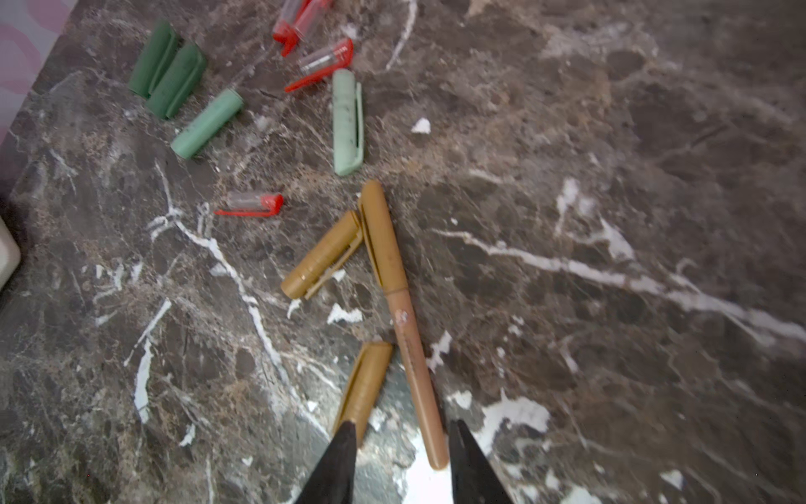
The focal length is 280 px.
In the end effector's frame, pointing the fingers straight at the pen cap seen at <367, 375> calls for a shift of 17 mm to the left and 28 mm down.
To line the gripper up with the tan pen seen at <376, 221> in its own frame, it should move 14 mm to the left and 34 mm up.
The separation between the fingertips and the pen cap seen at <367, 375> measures 51 mm.
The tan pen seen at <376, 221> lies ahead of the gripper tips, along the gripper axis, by 79 mm.
